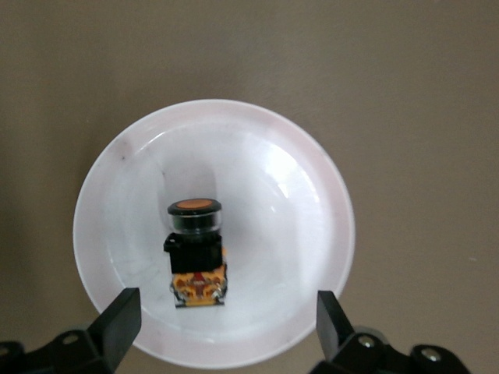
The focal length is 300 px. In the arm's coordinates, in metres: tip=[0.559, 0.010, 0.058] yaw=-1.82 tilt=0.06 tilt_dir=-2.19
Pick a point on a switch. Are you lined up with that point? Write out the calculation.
Switch: at (195, 249)
Where the gripper would land: (231, 265)
Gap right in the picture ≈ -0.021 m
Gap up in the picture ≈ 0.019 m
Picture right, in the arm's axes = (cos(yaw), sin(yaw)) = (cos(-1.82), sin(-1.82)) = (-0.247, -0.969)
Picture up, in the arm's axes = (-sin(yaw), cos(yaw)) = (0.969, -0.247)
Move = gap right * picture right + gap up * picture up = -0.021 * (-0.247, -0.969) + 0.019 * (0.969, -0.247) = (0.024, 0.016) m
Target = tip + move = (0.559, 0.010) + (0.024, 0.016) = (0.583, 0.026) m
Length of the move = sqrt(0.024^2 + 0.016^2) = 0.029 m
Lined up (within 0.02 m)? 0.029 >= 0.02, so no
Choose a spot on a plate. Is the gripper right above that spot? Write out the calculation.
Plate: at (288, 195)
Where the gripper would land: (231, 265)
Gap right in the picture ≈ 0.040 m
Gap up in the picture ≈ 0.047 m
Picture right, in the arm's axes = (cos(yaw), sin(yaw)) = (cos(-1.82), sin(-1.82)) = (-0.247, -0.969)
Picture up, in the arm's axes = (-sin(yaw), cos(yaw)) = (0.969, -0.247)
Move = gap right * picture right + gap up * picture up = 0.040 * (-0.247, -0.969) + 0.047 * (0.969, -0.247) = (0.036, -0.050) m
Target = tip + move = (0.559, 0.010) + (0.036, -0.050) = (0.595, -0.040) m
Length of the move = sqrt(0.036^2 + (-0.050)^2) = 0.062 m
Lined up (within 0.02 m)? 0.062 >= 0.02, so no
